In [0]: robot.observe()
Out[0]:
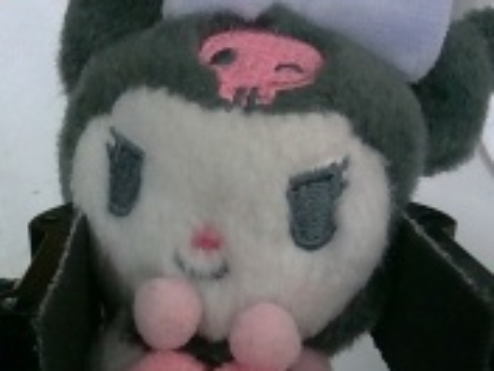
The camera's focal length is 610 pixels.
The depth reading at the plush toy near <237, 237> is 8.0 centimetres.
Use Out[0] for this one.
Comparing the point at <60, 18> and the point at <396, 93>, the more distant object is the point at <60, 18>.
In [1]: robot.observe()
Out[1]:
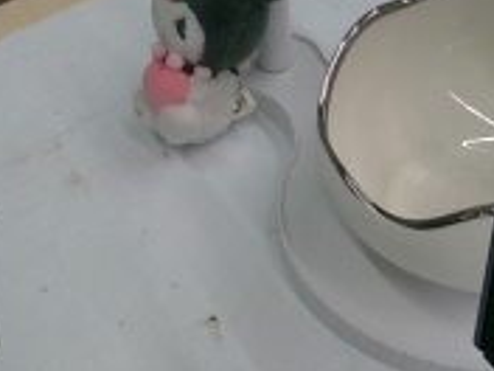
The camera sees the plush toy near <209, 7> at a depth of 29.8 centimetres.
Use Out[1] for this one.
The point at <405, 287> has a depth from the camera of 26.2 centimetres.
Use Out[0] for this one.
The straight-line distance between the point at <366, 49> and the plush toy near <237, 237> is 3.4 centimetres.
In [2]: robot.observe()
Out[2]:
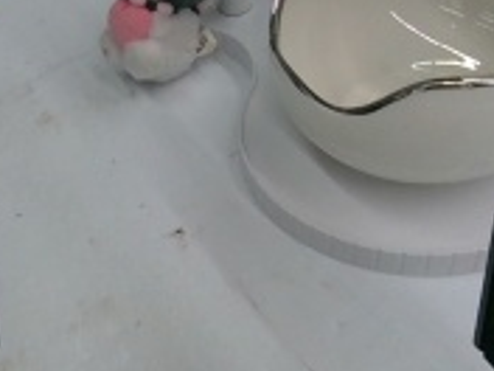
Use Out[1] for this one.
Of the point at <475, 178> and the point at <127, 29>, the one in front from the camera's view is the point at <475, 178>.
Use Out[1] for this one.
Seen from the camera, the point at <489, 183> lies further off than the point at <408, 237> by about 6.9 centimetres.
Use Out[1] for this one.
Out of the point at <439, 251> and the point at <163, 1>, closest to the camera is the point at <439, 251>.
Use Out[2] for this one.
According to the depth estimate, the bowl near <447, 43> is 31.1 centimetres from the camera.
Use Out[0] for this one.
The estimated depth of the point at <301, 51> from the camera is 8.7 centimetres.
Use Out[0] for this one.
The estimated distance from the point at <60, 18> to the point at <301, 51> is 23.1 centimetres.
